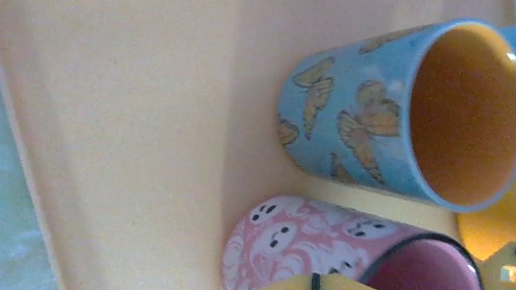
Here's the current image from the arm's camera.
Were this image turned on its side counterclockwise, would the patterned blue cup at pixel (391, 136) be shown below or above the pink ghost mug? -> Above
Which way does the pink ghost mug slide in the picture if it's pulled away from the patterned blue cup, right or left? -> Left
